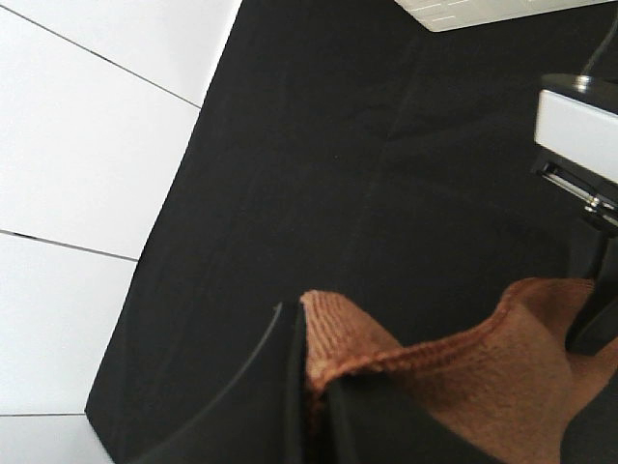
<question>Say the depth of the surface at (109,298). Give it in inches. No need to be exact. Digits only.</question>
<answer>40</answer>
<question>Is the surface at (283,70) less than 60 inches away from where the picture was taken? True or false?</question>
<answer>True</answer>
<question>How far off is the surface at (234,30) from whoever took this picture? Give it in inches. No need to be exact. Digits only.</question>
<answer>44</answer>
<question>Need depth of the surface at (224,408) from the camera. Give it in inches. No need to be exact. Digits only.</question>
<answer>3</answer>
